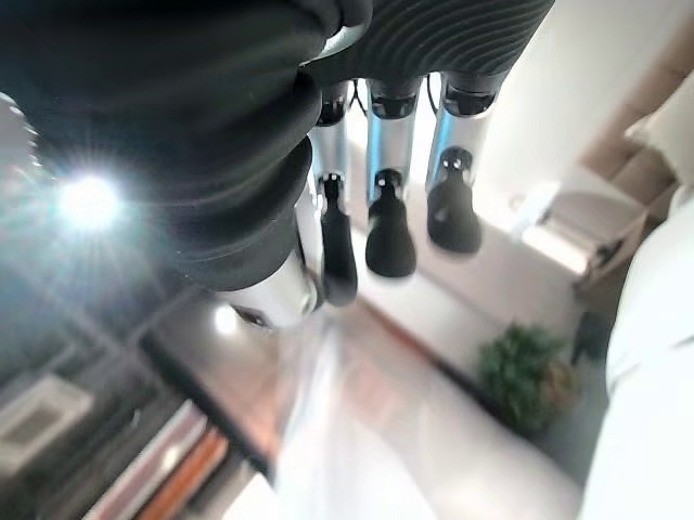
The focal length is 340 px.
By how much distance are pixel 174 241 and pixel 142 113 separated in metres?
0.028

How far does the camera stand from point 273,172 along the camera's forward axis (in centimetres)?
7.1

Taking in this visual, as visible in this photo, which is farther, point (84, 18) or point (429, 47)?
point (429, 47)

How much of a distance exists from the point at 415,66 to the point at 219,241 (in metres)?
0.063

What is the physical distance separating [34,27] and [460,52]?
79 millimetres

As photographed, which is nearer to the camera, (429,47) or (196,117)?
(196,117)

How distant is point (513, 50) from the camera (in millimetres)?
79

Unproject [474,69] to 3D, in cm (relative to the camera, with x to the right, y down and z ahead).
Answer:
(3.4, -5.1, 8.5)

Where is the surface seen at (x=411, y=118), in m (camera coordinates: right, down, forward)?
(0.026, -0.054, 0.119)

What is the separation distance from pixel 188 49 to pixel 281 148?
2.1 centimetres

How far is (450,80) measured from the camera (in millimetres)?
92

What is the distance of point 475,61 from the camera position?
0.082 m

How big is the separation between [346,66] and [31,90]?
6.2 centimetres

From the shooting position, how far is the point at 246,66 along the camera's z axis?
0.050 metres

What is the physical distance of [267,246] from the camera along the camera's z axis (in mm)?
87

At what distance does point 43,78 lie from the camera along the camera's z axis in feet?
0.147

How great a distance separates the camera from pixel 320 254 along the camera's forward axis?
13.2cm

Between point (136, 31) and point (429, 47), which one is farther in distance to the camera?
point (429, 47)

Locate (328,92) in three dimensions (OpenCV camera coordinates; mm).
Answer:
(-2, -54, 102)

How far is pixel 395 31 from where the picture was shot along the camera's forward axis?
73 mm
